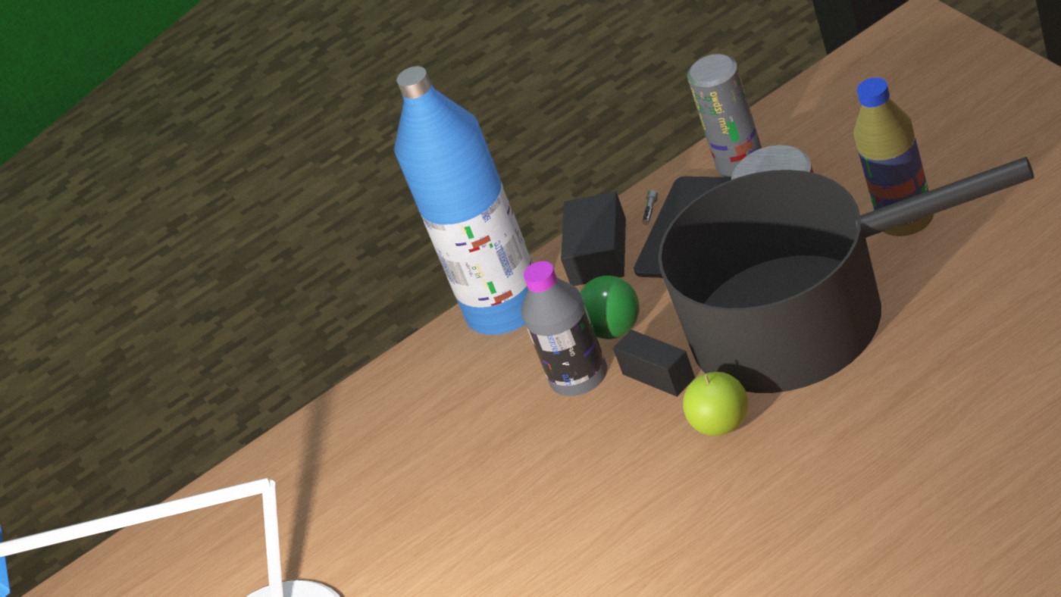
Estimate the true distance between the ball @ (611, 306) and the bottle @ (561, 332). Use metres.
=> 0.08
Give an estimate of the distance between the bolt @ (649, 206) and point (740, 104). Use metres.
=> 0.15
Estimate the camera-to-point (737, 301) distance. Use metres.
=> 2.58
